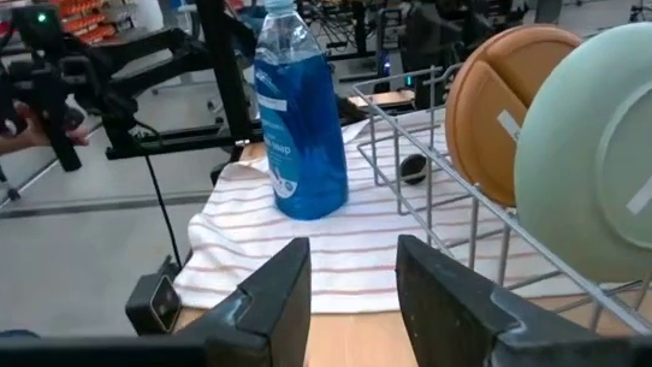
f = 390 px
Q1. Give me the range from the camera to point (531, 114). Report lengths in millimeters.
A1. Approximately 272 millimeters.

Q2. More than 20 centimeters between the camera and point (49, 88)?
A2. yes

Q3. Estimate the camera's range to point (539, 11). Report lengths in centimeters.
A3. Maybe 187.3 centimeters.

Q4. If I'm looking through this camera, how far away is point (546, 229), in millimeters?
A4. Its depth is about 282 millimeters.

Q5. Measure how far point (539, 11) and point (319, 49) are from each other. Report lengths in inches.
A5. About 74.5 inches, straight-line.

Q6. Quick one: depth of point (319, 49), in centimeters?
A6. About 44.3 centimeters from the camera.

